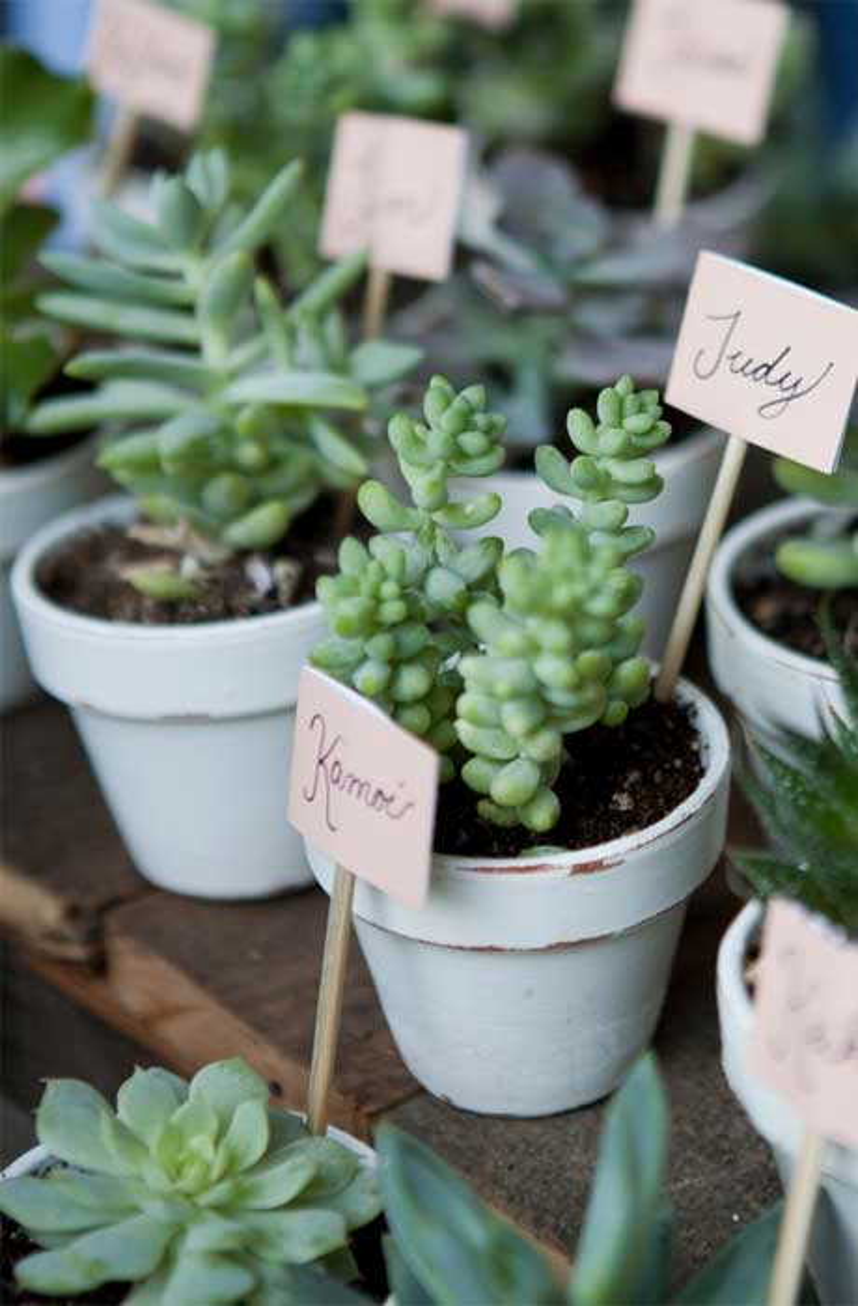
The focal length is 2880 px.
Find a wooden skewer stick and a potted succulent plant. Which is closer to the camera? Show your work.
Wooden skewer stick: pixel (700, 568), depth ≈ 47.5 cm
Potted succulent plant: pixel (198, 523), depth ≈ 54.0 cm
Compare the depths: 47.5 < 54.0
Answer: wooden skewer stick
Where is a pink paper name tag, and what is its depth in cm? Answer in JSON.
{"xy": [362, 788], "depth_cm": 43.1}
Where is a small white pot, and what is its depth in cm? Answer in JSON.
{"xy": [543, 956], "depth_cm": 45.3}
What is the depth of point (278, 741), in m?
0.525
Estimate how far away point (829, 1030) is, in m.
0.386
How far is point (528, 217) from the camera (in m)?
0.617
